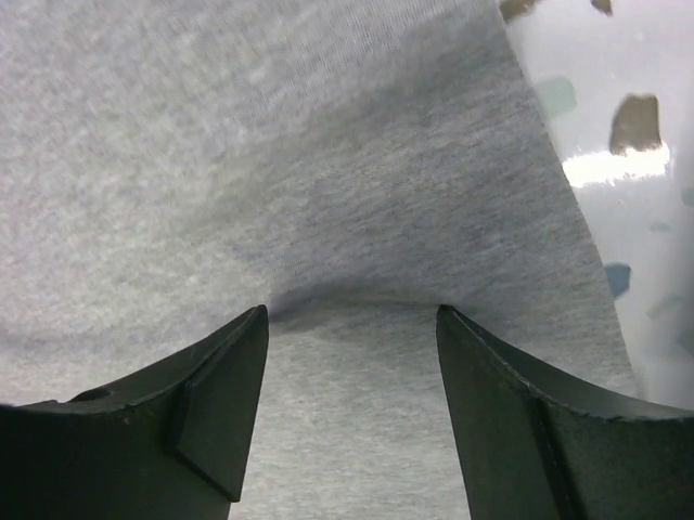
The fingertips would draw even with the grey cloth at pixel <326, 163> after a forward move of 1.3 in.
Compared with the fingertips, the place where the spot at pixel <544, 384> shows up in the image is lower.
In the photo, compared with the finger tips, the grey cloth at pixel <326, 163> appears higher.
